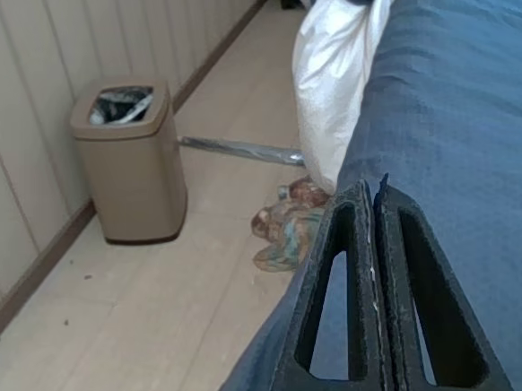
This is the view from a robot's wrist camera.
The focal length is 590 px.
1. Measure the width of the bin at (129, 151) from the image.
16cm
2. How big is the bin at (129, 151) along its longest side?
30cm
